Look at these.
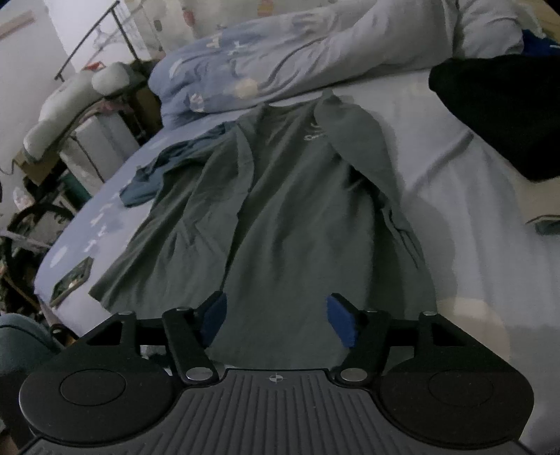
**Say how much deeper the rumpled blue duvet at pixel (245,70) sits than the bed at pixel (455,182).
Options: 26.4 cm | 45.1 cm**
45.1 cm

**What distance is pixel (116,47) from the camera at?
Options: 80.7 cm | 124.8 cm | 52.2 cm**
124.8 cm

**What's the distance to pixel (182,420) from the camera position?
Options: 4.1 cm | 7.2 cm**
4.1 cm

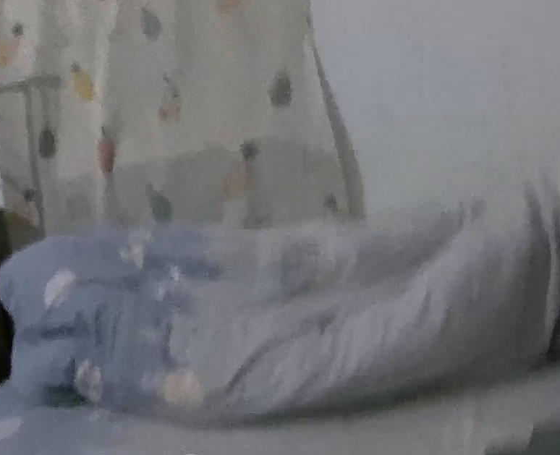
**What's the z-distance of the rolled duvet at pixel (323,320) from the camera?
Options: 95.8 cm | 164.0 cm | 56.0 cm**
95.8 cm

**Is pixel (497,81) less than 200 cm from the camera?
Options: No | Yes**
Yes

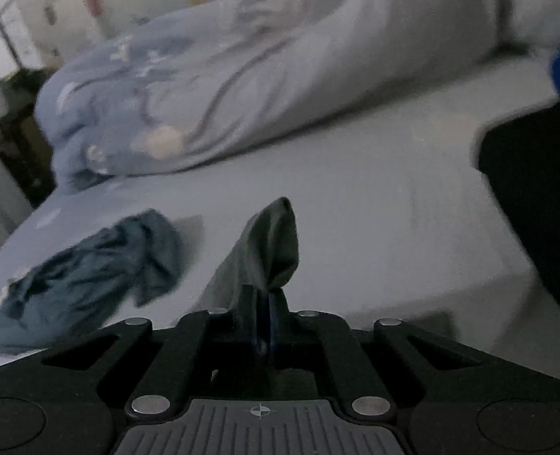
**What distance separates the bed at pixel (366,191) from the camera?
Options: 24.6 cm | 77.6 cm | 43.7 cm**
43.7 cm

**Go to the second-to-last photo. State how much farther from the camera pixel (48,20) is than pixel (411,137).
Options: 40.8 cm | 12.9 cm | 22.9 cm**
22.9 cm

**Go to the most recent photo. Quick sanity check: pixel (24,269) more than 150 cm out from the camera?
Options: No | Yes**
No

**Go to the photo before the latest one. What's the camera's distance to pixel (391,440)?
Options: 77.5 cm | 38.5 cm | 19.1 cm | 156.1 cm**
77.5 cm

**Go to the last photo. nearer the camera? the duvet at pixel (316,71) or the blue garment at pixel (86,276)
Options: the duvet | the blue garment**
the blue garment

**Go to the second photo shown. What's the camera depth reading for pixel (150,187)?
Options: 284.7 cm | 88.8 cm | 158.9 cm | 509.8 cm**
158.9 cm

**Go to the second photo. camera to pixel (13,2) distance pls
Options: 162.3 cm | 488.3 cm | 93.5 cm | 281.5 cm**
162.3 cm

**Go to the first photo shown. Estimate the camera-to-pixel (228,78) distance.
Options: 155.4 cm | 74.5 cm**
74.5 cm

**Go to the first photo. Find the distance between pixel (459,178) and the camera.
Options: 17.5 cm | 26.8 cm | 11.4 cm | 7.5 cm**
26.8 cm

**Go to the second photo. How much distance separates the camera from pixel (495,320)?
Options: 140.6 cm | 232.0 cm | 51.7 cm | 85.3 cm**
85.3 cm

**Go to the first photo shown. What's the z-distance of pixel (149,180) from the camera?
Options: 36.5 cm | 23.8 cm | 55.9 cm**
55.9 cm

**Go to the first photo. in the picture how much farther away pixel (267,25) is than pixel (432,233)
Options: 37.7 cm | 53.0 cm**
53.0 cm

